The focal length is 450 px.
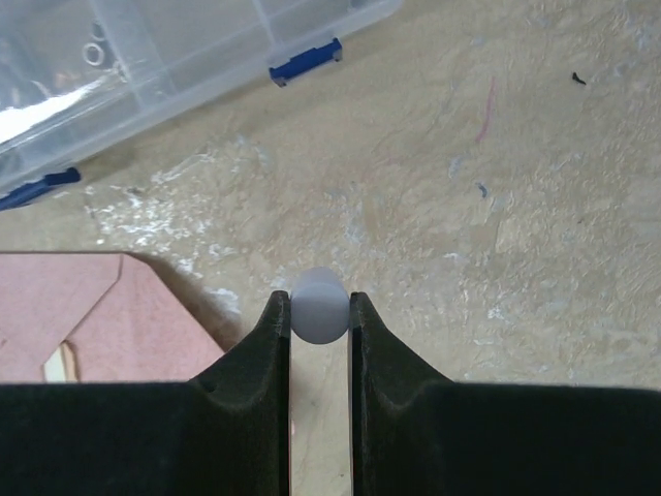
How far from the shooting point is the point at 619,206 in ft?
0.676

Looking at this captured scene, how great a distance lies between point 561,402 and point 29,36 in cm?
19.7

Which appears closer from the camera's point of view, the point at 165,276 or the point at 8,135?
the point at 8,135

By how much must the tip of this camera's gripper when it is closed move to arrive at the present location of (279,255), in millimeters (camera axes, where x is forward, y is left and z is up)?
(67, 22, 24)

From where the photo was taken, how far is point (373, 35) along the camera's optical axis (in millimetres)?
190

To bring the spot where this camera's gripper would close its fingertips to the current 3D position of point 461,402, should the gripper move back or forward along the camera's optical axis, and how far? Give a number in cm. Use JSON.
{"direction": "back", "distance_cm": 10.7}

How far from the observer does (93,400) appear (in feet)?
0.111

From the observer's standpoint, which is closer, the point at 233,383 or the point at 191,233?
the point at 233,383

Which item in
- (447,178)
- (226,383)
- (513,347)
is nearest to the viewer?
(226,383)

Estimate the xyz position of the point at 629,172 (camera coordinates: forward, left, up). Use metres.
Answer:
(0.202, -0.135, 0.034)

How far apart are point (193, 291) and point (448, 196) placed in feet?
0.428

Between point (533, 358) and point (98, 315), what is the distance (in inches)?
8.68

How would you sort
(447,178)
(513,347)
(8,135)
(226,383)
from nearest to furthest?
(226,383), (8,135), (447,178), (513,347)

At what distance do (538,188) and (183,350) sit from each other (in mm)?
189

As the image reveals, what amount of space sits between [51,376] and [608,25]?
312 millimetres

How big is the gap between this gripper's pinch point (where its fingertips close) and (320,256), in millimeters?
71

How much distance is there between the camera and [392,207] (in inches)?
8.18

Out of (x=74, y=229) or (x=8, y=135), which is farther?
(x=74, y=229)

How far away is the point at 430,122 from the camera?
0.651 feet

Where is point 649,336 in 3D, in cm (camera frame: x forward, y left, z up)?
(22.2, -15.9, -4.4)

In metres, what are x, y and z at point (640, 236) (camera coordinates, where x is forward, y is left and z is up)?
(0.209, -0.146, 0.006)

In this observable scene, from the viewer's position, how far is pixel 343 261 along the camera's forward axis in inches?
8.45

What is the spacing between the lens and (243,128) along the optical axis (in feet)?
0.657

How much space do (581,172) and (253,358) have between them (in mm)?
177

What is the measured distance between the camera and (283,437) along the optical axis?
0.114 m

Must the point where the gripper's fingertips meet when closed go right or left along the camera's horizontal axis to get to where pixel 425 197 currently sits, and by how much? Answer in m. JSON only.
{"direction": "right", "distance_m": 0.046}

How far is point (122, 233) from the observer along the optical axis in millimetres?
213
